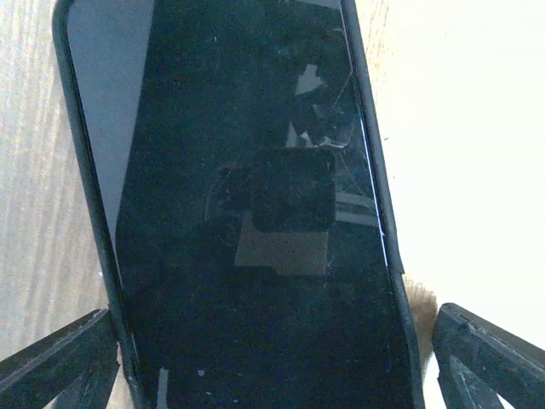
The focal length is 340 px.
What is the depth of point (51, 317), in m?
0.10
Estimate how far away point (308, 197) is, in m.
0.09
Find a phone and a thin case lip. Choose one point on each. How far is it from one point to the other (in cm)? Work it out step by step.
Phone: at (224, 119), depth ≈ 9.2 cm
Thin case lip: at (131, 368), depth ≈ 9.8 cm
Difference across the image ≈ 7.7 cm
Depth difference = 9.8 - 9.2 = 0.6 cm
Total distance = √(difference across the image² + depth difference²) = √(7.7² + 0.6²) = 7.7 cm
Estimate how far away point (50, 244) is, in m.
0.10
